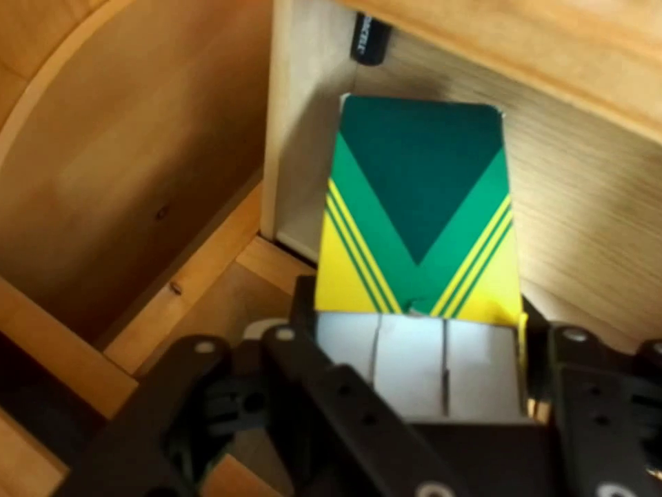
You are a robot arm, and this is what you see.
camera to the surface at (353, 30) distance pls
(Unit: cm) Approximately 19.4 cm.
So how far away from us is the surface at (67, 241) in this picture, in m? Approximately 0.283 m.
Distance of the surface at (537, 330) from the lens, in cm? Approximately 13.4 cm.
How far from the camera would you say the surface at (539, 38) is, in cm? Approximately 11.9 cm.
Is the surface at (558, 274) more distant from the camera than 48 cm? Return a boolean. False
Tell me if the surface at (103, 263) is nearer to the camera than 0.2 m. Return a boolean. False
